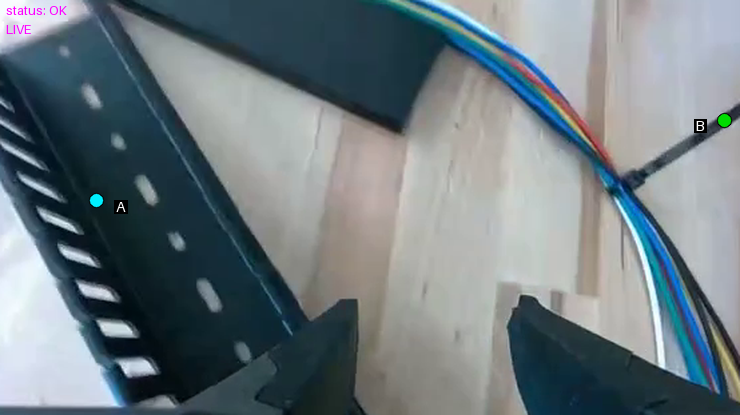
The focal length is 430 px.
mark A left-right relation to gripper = left
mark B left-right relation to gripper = right
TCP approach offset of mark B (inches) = 4.6
